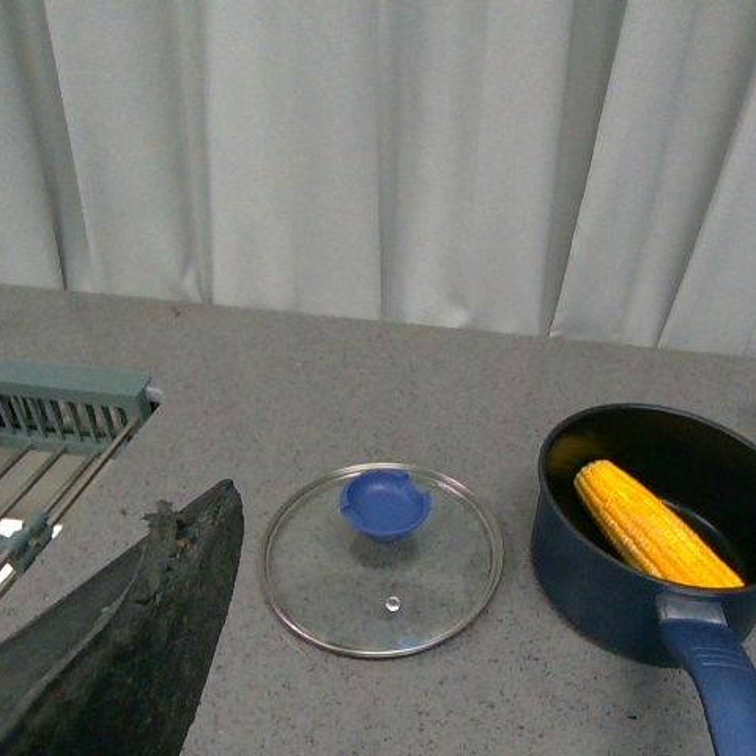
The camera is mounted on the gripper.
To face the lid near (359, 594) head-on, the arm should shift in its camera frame down.
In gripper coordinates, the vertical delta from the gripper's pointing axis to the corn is two hundred nine millimetres down.
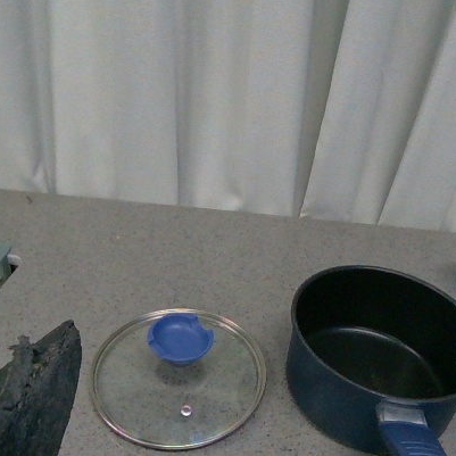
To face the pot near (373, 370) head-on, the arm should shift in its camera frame down.
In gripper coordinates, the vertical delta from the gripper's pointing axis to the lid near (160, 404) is two hundred fifty-eight millimetres down.
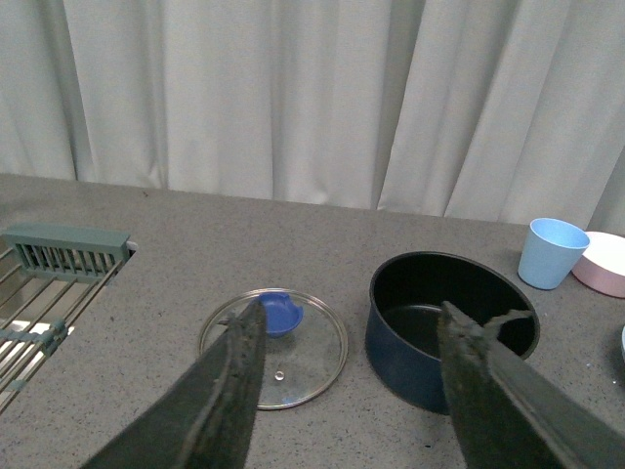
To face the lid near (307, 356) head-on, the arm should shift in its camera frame down.
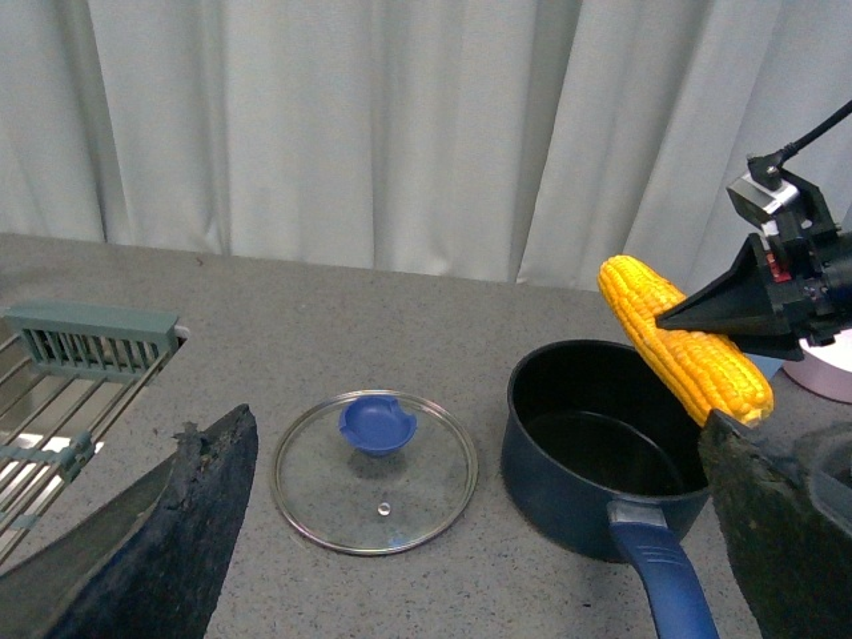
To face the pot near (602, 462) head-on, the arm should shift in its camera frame down.
